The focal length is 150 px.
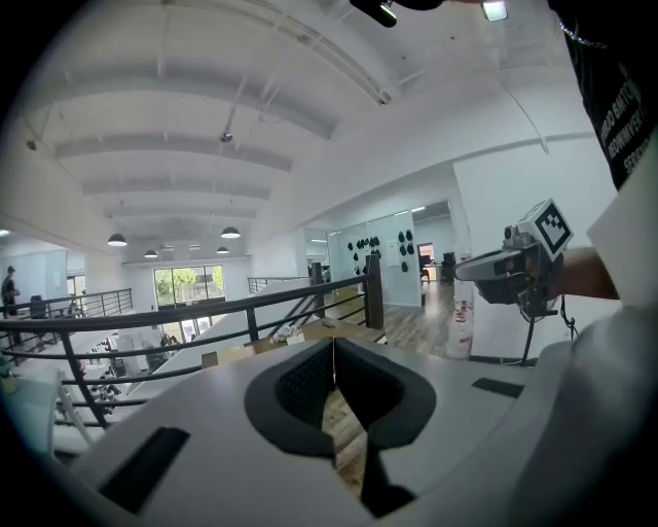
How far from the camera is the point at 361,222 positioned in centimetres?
443.9

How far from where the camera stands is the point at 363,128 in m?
1.948

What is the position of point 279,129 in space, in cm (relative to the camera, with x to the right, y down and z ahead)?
(-95.7, -248.8, 229.6)

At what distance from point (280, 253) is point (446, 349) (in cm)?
442.7

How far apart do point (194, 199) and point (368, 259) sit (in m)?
5.209

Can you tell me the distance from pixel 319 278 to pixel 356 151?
7.932 ft

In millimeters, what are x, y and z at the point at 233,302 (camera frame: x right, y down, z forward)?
(-659, 273, 944)

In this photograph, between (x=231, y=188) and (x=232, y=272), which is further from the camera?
(x=232, y=272)

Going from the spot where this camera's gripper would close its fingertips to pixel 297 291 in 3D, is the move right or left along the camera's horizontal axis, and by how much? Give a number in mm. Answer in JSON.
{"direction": "left", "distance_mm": 289}

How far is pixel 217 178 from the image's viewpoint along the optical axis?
10.657 ft

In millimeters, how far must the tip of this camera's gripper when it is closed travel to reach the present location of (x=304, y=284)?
3069

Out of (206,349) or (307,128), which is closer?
(206,349)

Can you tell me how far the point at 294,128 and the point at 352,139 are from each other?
45.34 inches

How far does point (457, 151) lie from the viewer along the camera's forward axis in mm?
1128

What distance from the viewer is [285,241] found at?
4.235 meters

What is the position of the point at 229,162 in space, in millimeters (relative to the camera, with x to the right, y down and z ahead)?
(-2311, -2303, 2834)

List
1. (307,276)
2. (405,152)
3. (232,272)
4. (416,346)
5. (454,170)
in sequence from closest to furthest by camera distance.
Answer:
(454,170)
(405,152)
(416,346)
(307,276)
(232,272)

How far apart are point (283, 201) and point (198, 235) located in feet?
13.575

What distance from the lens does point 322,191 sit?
2753mm

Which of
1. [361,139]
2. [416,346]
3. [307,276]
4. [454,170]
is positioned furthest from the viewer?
[307,276]

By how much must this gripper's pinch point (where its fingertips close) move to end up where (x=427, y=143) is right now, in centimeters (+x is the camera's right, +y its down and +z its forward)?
(109.7, -141.1, 123.6)

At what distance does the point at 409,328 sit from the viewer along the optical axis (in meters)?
2.353

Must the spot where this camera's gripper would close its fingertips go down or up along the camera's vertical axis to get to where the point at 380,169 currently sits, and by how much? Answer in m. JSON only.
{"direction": "up", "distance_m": 1.307}

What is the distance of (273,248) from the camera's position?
15.834ft

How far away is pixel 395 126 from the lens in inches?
62.12

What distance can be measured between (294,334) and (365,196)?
6.996 ft

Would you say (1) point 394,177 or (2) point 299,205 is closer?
(1) point 394,177
